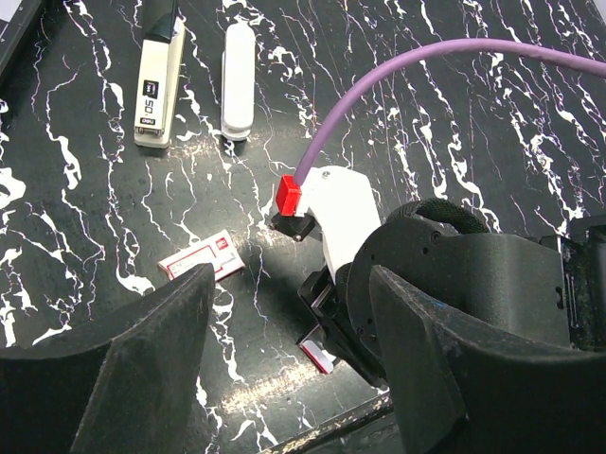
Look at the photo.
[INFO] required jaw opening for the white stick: 31 mm
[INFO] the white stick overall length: 112 mm
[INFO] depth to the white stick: 352 mm
